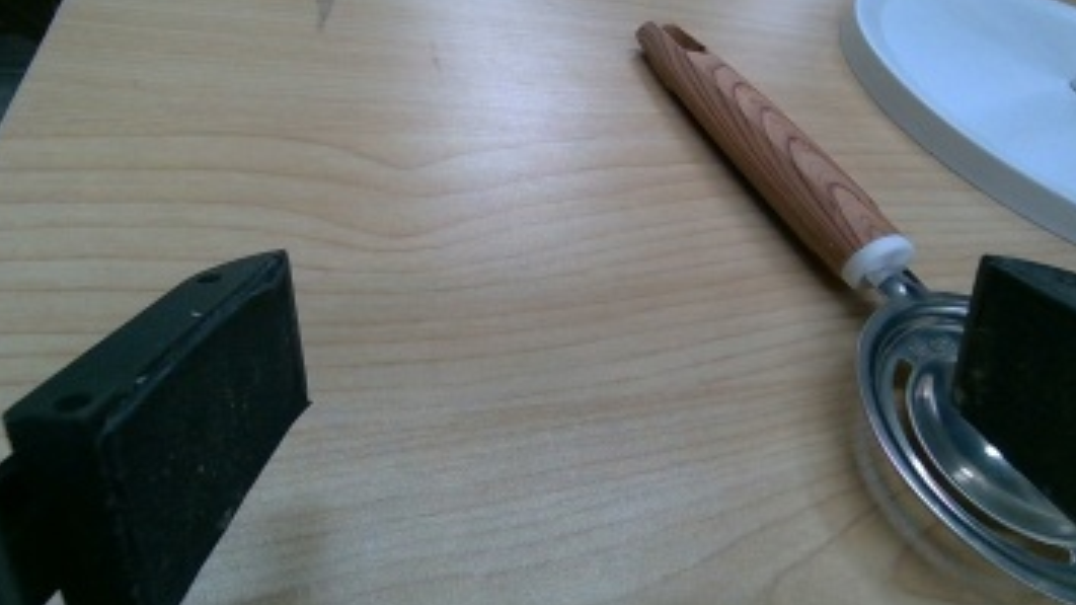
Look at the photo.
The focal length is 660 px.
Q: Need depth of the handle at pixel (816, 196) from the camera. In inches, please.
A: About 6.8 inches.
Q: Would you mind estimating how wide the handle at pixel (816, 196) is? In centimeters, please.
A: roughly 2.1 centimeters
